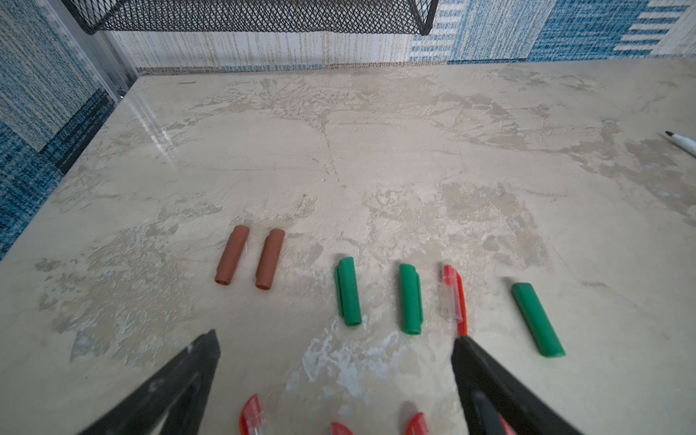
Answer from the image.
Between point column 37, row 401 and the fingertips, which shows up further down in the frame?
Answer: point column 37, row 401
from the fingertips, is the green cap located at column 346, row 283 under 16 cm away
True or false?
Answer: true
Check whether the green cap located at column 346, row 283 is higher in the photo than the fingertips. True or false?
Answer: true
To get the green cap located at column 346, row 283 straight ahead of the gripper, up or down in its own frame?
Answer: down
